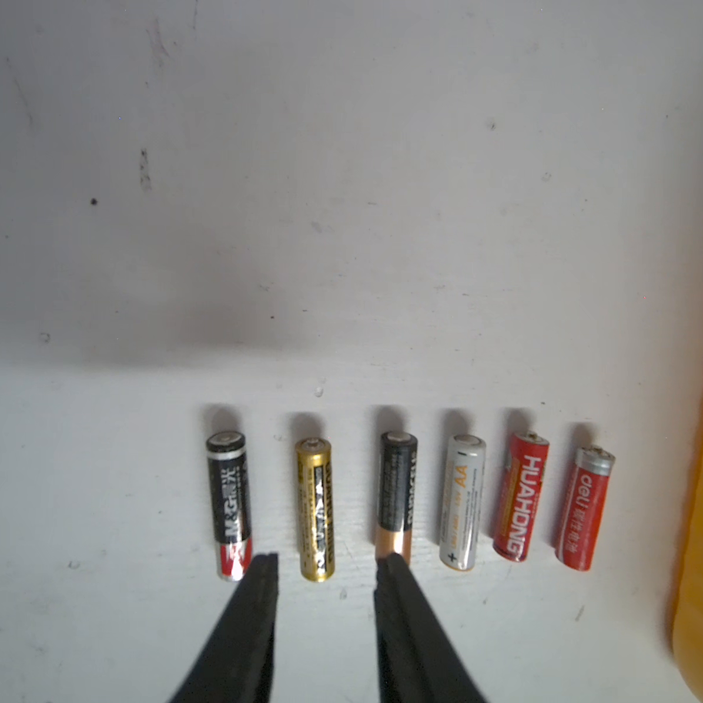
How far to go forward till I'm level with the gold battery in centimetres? 3.9 cm.
